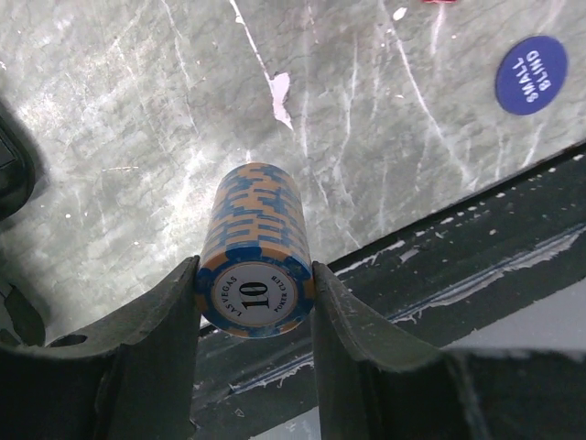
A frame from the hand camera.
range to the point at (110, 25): 205 mm
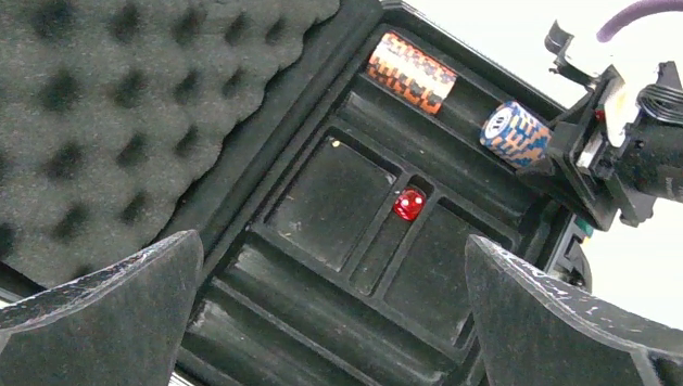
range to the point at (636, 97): 250 mm
